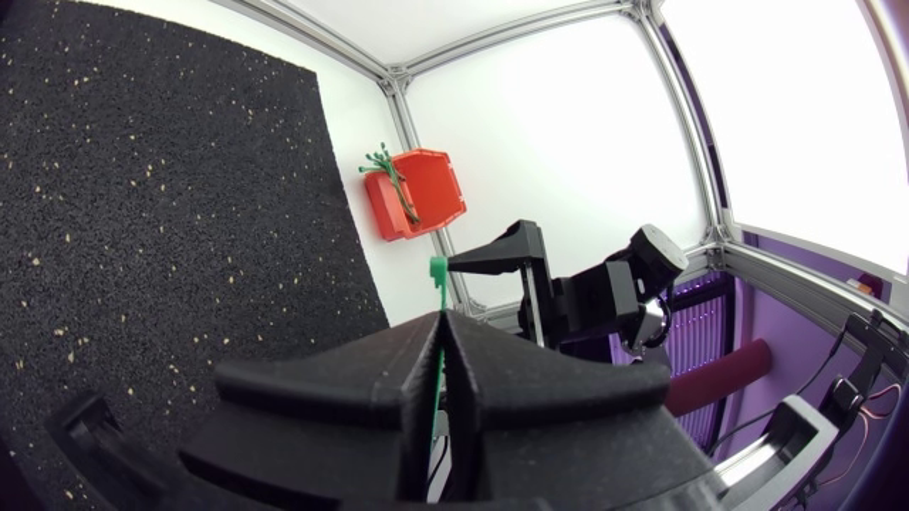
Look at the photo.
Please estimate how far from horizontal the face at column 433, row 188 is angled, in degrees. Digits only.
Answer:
88
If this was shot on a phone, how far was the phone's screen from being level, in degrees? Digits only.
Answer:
74
